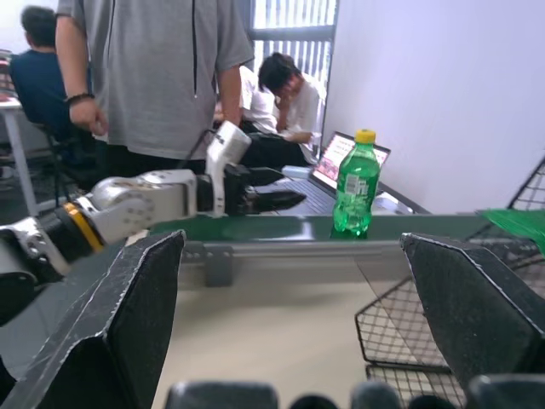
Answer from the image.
The physical width of the bottle comes out to 2.3 in.
Based on the photo, the length of the bottle is estimated at 6.3 in.
